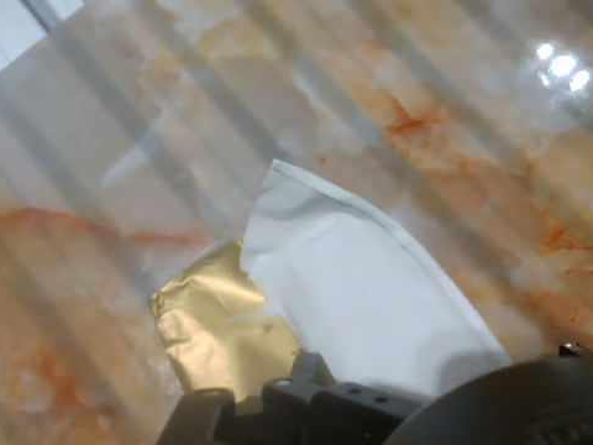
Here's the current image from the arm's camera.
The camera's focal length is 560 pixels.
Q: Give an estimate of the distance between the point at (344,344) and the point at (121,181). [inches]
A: 6.1 inches
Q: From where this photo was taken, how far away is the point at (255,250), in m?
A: 0.220 meters
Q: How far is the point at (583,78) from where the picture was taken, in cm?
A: 28.2 centimeters
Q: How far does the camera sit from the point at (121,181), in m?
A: 0.293 meters
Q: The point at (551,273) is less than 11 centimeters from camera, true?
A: nope
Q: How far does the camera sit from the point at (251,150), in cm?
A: 29.1 centimeters
